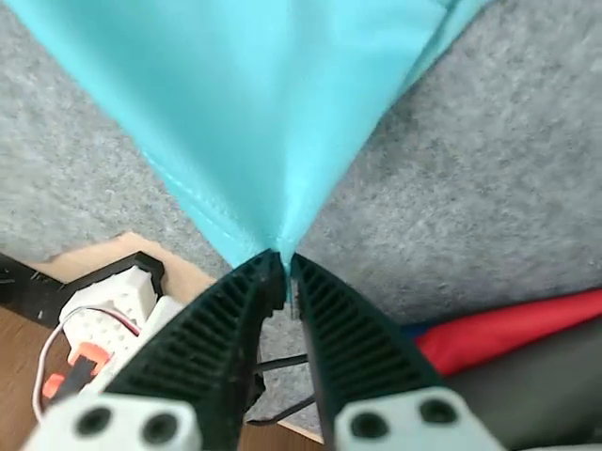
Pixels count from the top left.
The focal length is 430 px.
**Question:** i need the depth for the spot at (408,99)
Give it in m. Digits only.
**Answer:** 0.157

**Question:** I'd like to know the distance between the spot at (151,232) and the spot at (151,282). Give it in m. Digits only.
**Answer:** 0.029

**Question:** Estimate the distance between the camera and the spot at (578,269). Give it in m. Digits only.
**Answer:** 0.187

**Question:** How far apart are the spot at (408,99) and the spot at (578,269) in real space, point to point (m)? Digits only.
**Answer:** 0.109

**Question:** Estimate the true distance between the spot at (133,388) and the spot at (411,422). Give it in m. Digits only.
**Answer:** 0.053

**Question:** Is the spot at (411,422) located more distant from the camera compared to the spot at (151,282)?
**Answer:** no

